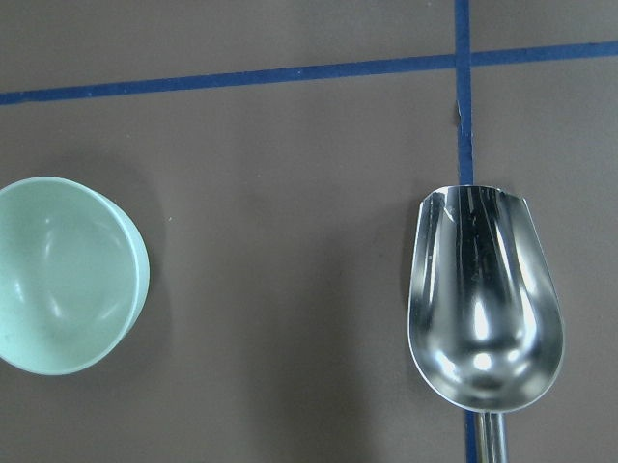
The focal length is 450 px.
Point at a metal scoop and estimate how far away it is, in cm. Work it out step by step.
Pixel: (483, 300)
Edges: (408, 324), (562, 324)
Apparent size = 562 - 408 = 154 px
Real size ≈ 9.8 cm
Depth = focal length × real size / apparent size = 450 × 9.8 / 154 = 28.6 cm
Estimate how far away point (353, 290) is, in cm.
33.4
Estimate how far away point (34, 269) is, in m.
0.35
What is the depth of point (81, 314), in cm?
35.3
